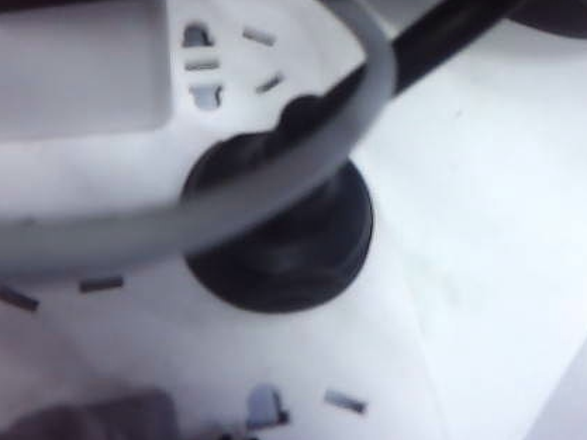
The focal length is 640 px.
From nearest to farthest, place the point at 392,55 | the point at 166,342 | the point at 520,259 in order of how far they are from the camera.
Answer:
the point at 392,55 < the point at 166,342 < the point at 520,259

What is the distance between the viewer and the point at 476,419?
0.147 metres

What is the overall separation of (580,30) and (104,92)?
0.150 m

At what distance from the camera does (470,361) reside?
0.500 ft

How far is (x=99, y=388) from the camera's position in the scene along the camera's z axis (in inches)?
4.34

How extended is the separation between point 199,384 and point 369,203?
46mm

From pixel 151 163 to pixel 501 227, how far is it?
3.68 inches

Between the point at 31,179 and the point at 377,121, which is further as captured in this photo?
the point at 377,121

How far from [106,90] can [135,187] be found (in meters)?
0.020

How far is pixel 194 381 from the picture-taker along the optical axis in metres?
0.114

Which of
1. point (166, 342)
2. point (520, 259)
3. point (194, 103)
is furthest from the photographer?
point (520, 259)

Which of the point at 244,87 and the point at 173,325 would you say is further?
the point at 244,87

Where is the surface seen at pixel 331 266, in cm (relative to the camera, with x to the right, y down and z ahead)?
(0.7, 0.8, 11.6)

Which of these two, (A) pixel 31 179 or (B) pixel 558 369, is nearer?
(A) pixel 31 179

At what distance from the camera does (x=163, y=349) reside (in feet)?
0.378

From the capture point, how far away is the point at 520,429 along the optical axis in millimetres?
148

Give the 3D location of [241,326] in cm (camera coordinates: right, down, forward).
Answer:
(-1.0, 2.0, 11.9)

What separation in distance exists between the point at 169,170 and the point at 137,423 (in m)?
0.053

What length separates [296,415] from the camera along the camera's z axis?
0.114 meters

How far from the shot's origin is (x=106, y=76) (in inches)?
4.54

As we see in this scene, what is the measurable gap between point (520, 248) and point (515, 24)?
0.258ft

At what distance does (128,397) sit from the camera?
10.9 centimetres

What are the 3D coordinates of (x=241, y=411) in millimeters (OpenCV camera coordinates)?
(-9, 33, 113)
